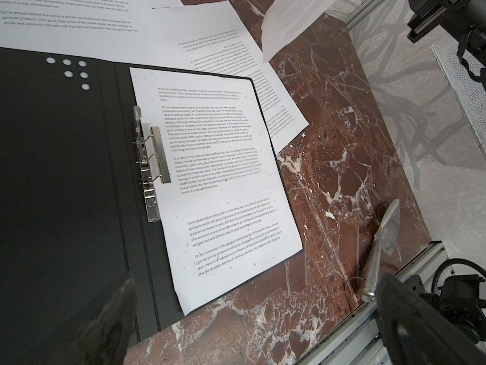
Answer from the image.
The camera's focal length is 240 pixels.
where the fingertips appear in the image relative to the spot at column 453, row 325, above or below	Above.
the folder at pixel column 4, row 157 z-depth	228 millimetres.
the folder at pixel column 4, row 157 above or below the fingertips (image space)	Above.
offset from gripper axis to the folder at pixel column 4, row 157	Left by 233 millimetres, down by 22 millimetres.
